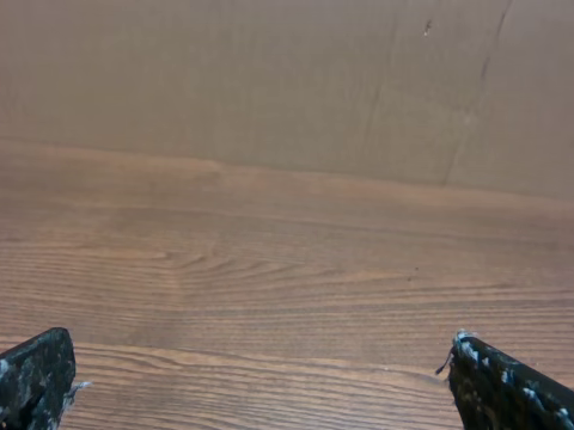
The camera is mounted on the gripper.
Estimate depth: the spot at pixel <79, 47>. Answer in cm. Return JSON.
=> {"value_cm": 53.2}
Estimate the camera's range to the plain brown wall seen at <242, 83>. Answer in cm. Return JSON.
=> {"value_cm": 56.5}
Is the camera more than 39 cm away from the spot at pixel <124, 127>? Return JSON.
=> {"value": true}
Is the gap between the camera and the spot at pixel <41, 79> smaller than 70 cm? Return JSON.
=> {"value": true}
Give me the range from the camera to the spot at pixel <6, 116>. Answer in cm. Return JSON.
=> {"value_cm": 57.1}
